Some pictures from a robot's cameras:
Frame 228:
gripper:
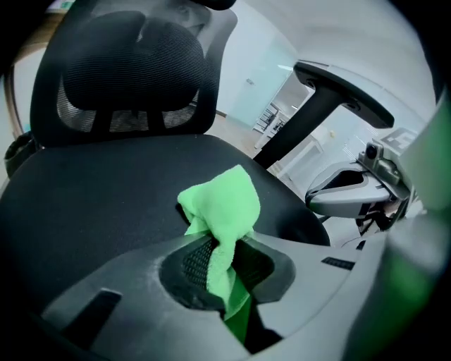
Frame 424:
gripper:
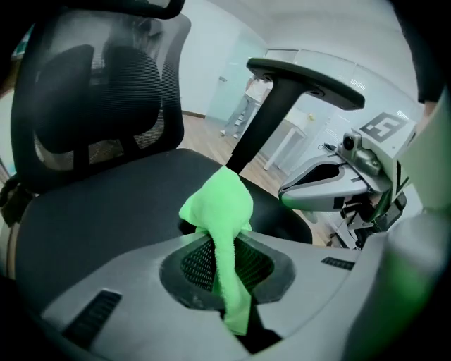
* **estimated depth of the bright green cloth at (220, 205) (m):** 0.1
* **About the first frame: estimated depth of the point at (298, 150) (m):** 1.7
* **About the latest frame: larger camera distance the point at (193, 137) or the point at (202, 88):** point at (202, 88)
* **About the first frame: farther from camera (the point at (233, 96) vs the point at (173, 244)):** point at (233, 96)
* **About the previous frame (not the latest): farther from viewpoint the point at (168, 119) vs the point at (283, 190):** point at (168, 119)
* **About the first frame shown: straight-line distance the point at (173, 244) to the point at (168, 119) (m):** 0.3
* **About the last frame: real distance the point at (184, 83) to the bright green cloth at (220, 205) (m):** 2.6
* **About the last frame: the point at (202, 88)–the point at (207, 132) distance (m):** 1.1
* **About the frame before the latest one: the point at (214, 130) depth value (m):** 1.7
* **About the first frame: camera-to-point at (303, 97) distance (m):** 2.4
